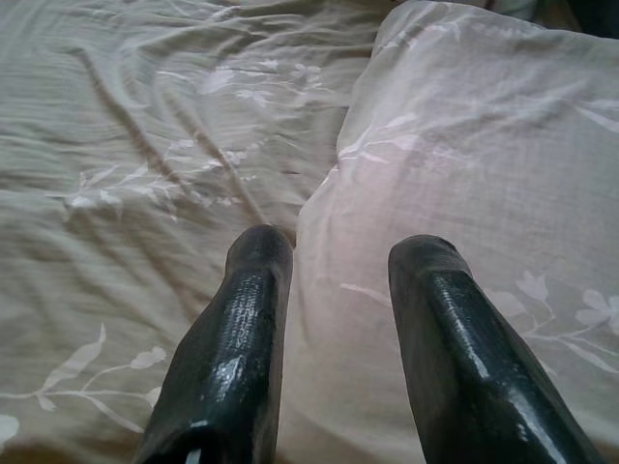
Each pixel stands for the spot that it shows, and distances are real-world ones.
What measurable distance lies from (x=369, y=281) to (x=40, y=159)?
0.404 m

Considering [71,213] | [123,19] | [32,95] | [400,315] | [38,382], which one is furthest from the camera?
[123,19]

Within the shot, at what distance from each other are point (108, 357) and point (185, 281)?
0.311ft

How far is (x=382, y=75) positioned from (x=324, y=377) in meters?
0.367

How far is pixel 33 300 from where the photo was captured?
370 millimetres

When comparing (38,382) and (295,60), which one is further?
(295,60)

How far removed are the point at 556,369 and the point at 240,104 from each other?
0.453 m

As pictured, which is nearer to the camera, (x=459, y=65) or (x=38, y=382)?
(x=38, y=382)

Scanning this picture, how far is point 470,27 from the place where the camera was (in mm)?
470

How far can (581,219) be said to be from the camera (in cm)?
33.3

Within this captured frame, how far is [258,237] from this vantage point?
94 millimetres

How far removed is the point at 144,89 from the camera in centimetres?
51.1

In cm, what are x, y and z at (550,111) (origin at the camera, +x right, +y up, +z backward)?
(24.8, 12.6, -40.1)

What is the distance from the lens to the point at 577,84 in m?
0.422

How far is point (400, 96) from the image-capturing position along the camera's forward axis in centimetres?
41.6

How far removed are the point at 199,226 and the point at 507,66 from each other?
39.0 centimetres

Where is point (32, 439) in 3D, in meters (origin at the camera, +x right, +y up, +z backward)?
(-0.230, -0.170, -0.318)

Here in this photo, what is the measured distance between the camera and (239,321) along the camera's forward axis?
6.2 cm

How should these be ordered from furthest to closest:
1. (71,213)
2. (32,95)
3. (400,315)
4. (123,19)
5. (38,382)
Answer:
(123,19) → (32,95) → (71,213) → (38,382) → (400,315)

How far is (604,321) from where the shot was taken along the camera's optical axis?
288 mm

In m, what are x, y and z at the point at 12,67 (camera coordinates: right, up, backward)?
(-0.397, 0.219, -0.509)

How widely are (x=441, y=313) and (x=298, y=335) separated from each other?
23.9 centimetres

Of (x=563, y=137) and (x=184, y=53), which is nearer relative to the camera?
(x=563, y=137)
